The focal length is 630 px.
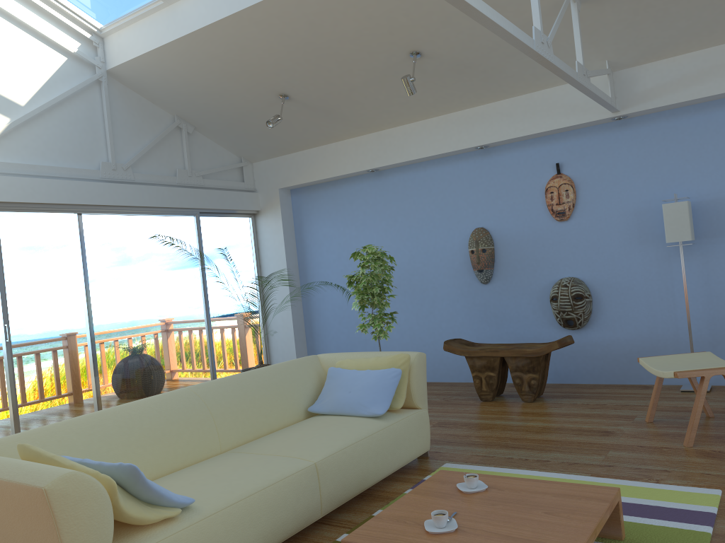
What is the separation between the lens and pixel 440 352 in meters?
6.24

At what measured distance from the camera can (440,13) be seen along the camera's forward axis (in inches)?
180

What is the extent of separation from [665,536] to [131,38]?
5.40m

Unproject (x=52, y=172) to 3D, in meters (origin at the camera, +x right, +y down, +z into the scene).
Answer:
(-2.58, -0.83, 5.22)

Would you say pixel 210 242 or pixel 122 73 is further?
pixel 210 242

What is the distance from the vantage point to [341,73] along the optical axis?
5403 millimetres

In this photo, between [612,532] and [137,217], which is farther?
[137,217]

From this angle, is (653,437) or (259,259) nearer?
(653,437)

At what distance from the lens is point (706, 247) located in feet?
16.0

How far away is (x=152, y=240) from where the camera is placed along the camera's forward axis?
6010 mm

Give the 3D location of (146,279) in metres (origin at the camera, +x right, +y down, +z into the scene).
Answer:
(-2.04, 0.08, 5.91)

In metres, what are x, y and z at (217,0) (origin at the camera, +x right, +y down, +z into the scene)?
(-1.14, -2.12, 4.90)

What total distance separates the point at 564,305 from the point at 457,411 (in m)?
1.33

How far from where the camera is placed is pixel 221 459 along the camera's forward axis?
9.84 ft

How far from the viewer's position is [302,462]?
113 inches

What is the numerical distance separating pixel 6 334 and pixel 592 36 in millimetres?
4954

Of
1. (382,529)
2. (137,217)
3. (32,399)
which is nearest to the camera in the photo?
(382,529)

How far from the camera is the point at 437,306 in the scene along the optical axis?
6.22 meters

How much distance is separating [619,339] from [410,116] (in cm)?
274

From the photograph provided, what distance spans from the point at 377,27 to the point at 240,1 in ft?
3.48

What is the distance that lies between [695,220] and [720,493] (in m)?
2.70

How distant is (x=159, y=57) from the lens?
17.9 feet

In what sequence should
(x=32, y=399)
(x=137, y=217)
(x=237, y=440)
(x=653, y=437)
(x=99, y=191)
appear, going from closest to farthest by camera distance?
(x=237, y=440) < (x=653, y=437) < (x=32, y=399) < (x=99, y=191) < (x=137, y=217)
